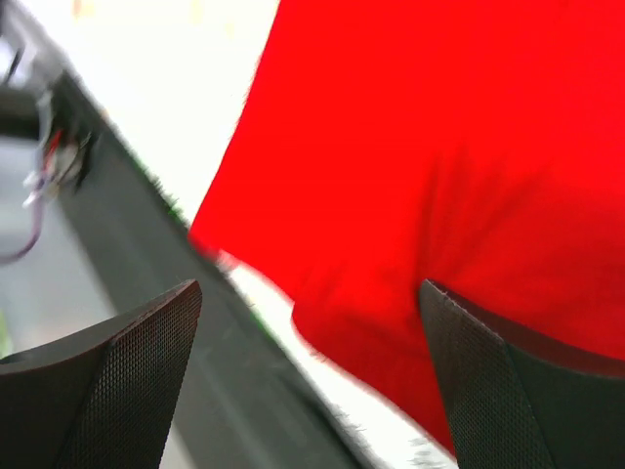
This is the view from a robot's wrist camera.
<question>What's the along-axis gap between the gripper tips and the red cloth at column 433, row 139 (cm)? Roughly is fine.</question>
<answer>about 4 centimeters</answer>
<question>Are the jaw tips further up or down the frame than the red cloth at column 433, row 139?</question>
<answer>down</answer>
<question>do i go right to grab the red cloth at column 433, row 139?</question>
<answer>yep</answer>
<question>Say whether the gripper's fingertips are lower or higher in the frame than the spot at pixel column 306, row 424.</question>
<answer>higher</answer>
